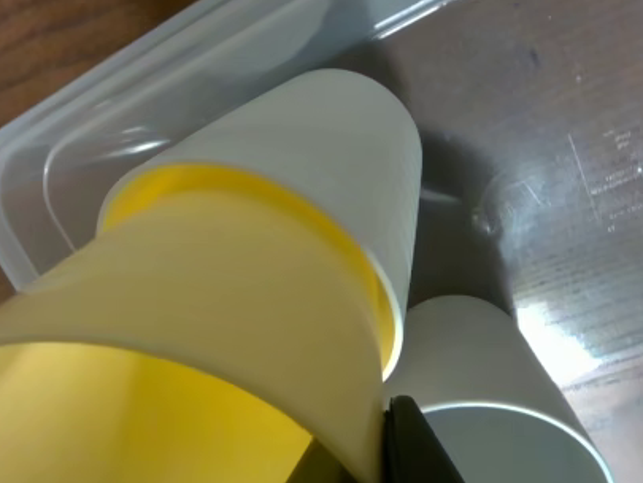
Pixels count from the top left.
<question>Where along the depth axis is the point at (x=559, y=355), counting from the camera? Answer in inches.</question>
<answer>8 in</answer>
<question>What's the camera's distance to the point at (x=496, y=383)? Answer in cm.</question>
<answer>14 cm</answer>
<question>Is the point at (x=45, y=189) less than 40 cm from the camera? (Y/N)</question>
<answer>Y</answer>
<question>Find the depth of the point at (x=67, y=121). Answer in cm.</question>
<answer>21 cm</answer>
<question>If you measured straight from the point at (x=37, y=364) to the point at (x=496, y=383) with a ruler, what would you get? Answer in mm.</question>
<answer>109 mm</answer>
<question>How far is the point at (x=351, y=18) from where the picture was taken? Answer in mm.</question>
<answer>180 mm</answer>
